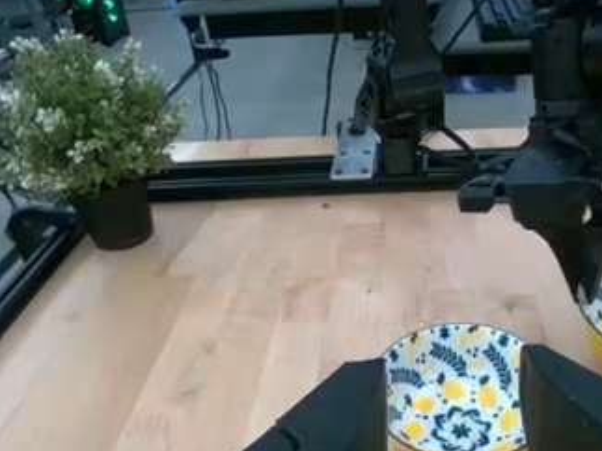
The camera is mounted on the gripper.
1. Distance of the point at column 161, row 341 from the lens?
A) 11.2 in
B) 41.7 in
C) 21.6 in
C
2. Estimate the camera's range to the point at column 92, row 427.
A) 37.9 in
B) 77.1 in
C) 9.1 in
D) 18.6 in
D
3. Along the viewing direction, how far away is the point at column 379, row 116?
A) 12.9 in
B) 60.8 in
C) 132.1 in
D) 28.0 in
D
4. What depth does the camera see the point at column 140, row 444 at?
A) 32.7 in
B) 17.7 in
B
